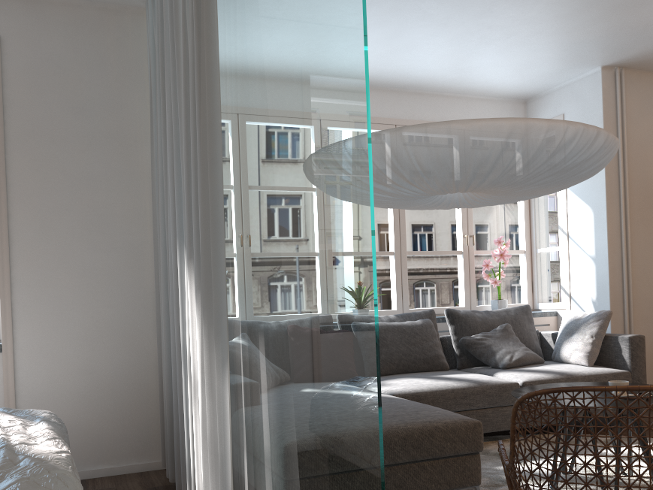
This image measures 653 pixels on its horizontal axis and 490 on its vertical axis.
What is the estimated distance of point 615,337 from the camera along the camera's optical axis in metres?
4.76

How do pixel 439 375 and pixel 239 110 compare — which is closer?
pixel 239 110

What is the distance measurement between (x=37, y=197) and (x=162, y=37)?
1.18m

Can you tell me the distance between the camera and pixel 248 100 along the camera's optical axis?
235cm

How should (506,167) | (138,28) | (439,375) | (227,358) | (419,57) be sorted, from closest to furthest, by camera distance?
1. (227,358)
2. (506,167)
3. (138,28)
4. (439,375)
5. (419,57)

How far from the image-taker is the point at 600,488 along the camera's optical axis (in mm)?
3130

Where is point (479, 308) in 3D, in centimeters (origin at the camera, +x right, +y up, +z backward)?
(139, -58, -598)

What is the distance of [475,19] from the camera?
4.49 metres

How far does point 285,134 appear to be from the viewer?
197cm

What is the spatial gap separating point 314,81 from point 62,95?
2713 millimetres

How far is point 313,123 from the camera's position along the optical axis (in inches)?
68.9

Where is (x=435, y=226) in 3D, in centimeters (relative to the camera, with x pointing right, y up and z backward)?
(892, 148, -5457)

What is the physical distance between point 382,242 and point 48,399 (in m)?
51.8

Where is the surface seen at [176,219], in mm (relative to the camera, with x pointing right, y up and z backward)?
(-676, 111, -3039)

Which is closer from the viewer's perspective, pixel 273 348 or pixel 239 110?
pixel 273 348

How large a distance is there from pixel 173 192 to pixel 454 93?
3610mm

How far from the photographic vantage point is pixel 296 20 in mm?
1870

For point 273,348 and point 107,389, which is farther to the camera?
point 107,389

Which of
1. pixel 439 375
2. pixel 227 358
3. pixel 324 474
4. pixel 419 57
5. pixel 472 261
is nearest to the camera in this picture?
pixel 324 474

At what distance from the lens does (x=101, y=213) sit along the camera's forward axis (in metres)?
3.97

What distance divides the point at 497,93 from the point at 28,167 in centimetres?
404

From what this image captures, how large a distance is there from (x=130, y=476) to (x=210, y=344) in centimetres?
190

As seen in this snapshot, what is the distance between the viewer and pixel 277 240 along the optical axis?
6.74 ft
